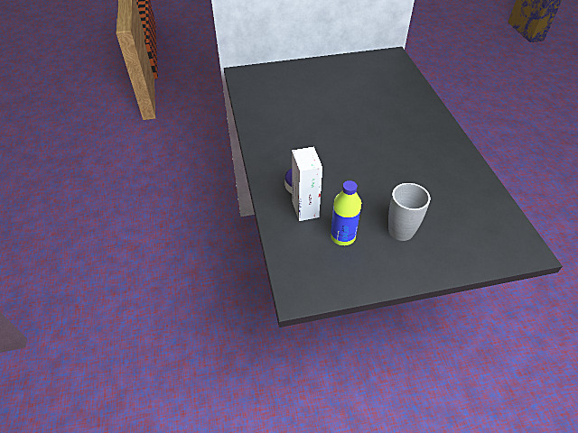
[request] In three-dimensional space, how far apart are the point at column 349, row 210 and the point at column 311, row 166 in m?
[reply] roughly 0.131 meters
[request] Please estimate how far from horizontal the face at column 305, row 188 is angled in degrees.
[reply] roughly 90 deg
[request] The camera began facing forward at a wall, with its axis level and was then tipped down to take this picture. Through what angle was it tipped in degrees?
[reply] roughly 49 deg
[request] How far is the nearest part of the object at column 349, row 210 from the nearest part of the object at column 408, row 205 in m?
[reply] roughly 0.071 meters
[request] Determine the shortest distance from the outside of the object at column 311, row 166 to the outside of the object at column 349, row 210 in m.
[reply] roughly 0.050 meters
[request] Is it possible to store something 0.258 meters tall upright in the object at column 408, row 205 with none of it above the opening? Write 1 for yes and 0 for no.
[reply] 0
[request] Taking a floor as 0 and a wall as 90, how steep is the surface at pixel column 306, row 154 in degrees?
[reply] roughly 0 deg
